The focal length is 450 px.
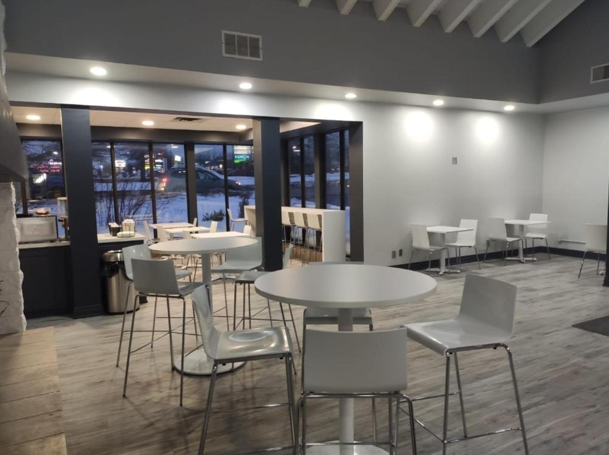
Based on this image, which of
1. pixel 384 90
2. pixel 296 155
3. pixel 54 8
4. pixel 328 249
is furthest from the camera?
pixel 296 155

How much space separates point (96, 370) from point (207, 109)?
11.2 feet

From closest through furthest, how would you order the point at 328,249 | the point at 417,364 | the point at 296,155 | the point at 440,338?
the point at 440,338 → the point at 417,364 → the point at 328,249 → the point at 296,155

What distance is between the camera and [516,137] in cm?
824

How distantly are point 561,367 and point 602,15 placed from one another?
228 inches

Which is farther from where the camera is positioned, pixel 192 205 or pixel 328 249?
pixel 192 205

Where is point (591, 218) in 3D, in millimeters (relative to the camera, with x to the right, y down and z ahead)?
(5030, -155, 7927)

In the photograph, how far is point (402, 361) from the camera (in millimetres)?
1650

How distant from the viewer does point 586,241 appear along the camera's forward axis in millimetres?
6360

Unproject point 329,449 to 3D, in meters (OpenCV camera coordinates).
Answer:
(0.13, 1.16, 2.36)

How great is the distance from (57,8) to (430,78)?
456cm

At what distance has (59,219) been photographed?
218 inches

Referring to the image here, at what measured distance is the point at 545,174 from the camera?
857 cm

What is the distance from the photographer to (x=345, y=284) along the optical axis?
2150mm

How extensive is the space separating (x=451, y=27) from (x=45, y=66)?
5.06m

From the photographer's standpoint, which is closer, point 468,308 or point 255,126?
point 468,308

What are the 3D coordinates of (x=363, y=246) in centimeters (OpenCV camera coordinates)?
(89, 29, 681)

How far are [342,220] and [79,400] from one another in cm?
500

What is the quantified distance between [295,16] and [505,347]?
458 cm

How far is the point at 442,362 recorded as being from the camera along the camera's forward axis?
11.5 feet

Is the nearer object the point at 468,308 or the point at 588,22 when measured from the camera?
the point at 468,308

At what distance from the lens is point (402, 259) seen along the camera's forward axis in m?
7.20

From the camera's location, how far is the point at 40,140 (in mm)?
9343
